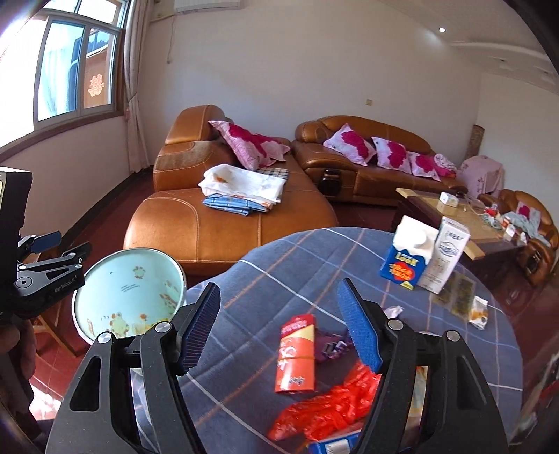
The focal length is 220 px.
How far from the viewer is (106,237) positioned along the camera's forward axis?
4.281 feet

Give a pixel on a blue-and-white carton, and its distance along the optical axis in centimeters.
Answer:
(407, 257), 30.4 centimeters

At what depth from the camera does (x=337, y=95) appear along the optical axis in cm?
222.0

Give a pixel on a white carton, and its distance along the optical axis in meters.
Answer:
(444, 258), 0.278 meters

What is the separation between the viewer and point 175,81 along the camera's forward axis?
188.0 centimetres

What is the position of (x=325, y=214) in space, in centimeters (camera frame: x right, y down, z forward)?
(22.4, -6.8, 97.9)

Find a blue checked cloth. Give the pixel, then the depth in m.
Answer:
(280, 265), 0.339 m

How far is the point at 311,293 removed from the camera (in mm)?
300

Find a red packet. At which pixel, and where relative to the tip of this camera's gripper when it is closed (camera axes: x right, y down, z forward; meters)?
[295,353], offset (0.019, 0.094, 0.071)

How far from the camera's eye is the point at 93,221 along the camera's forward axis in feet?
4.730

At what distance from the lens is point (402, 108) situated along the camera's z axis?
2306mm

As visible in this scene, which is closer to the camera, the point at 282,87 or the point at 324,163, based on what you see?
the point at 324,163

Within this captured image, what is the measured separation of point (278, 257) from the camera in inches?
13.97

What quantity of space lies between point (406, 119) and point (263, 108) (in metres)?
2.029

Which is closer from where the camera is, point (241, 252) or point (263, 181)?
point (241, 252)

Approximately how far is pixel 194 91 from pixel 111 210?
1.597 m

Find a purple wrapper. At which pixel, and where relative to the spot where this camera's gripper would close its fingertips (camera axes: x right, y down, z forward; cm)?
(332, 348), offset (6.4, 10.2, 8.9)

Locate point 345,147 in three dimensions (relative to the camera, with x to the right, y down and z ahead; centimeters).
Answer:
(68.0, -80.4, 194.4)

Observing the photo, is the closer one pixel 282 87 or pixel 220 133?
pixel 220 133

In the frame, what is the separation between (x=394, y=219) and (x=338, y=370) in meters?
1.484

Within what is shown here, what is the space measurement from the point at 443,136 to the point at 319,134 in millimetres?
2377

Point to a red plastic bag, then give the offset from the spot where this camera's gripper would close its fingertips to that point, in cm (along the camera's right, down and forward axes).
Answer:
[325, 409], offset (4.2, 12.4, 0.9)

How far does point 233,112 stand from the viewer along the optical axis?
2228 millimetres
